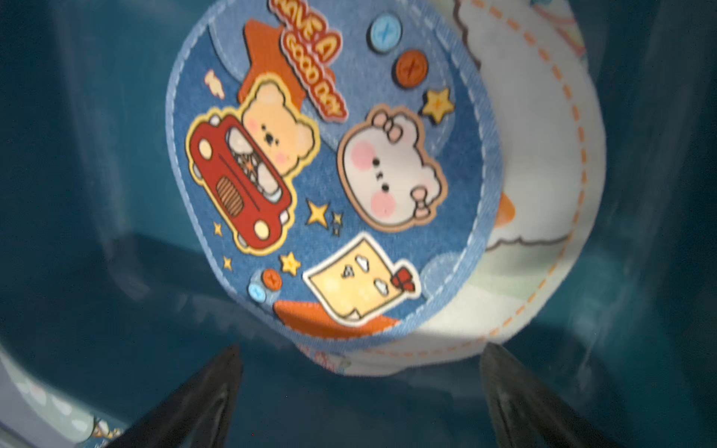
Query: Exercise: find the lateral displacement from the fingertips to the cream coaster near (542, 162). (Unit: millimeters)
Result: For the cream coaster near (542, 162): 76 millimetres to the right.
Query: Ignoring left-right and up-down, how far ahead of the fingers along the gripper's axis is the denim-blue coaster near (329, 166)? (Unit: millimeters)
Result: Roughly 57 millimetres.
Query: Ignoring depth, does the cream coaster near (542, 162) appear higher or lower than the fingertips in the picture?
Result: In the picture, the cream coaster near (542, 162) appears higher than the fingertips.
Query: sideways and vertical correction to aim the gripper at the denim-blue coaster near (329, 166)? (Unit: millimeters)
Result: Slide 15 millimetres to the left and 55 millimetres up.
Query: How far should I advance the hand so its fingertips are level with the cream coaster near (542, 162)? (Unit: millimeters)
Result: 41 millimetres ahead.
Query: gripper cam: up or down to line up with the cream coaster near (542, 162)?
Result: Up, as the camera sees it.
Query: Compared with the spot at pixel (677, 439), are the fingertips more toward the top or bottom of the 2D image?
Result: The fingertips are nearer the top of the 2D image than the spot at pixel (677, 439).
